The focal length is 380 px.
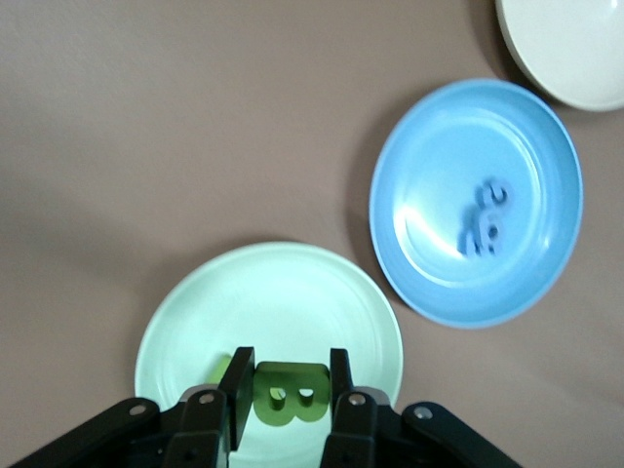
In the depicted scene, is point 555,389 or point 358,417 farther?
point 555,389

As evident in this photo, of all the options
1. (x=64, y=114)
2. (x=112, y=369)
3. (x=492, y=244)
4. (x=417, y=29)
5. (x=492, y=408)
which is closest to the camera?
(x=64, y=114)

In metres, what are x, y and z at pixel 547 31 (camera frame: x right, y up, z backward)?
(0.196, 0.175, -0.317)

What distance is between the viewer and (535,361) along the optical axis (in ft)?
1.19

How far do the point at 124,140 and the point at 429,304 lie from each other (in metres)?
0.26

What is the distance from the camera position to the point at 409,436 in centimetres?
10.6

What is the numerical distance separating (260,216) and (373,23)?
0.17 m

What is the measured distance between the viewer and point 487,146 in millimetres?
312

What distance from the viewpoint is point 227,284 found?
0.27m

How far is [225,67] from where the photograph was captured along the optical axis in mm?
267

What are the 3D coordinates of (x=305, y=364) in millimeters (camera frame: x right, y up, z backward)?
(-4, -50, -151)

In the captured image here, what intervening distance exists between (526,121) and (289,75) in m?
0.20

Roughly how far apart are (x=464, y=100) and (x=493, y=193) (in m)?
0.08

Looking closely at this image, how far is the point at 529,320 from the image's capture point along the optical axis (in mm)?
355

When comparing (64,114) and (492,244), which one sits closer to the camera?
(64,114)

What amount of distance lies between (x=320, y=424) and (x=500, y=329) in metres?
0.19

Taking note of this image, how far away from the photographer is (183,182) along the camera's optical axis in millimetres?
270

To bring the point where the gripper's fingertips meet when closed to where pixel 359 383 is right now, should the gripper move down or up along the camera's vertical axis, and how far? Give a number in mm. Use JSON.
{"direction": "down", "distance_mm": 59}

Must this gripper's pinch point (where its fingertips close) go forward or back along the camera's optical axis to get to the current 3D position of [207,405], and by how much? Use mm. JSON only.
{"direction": "back", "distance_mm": 51}

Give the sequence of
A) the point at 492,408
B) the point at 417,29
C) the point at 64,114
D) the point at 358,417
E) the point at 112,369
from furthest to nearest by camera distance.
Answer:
1. the point at 492,408
2. the point at 417,29
3. the point at 112,369
4. the point at 64,114
5. the point at 358,417

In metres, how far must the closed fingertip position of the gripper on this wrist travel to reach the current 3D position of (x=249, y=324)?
0.13

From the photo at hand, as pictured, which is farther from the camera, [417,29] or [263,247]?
[417,29]

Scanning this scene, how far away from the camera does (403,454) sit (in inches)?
4.15

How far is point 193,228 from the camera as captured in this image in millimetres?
275

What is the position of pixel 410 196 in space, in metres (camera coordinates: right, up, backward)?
(0.077, 0.034, -0.304)

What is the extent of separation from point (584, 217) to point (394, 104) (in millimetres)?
219

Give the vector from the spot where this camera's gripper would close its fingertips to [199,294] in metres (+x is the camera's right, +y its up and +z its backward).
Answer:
(-0.071, 0.023, -0.100)
